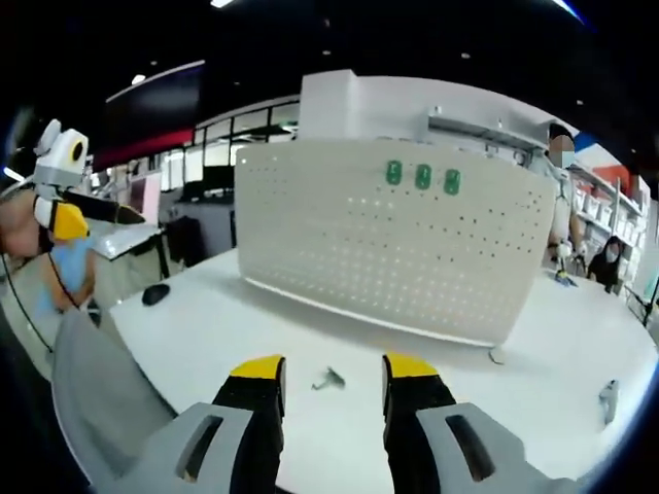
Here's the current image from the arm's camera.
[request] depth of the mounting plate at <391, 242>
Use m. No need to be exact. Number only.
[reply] 0.4
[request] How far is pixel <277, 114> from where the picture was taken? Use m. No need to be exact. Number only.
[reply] 3.4
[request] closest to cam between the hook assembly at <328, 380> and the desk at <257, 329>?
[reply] hook assembly
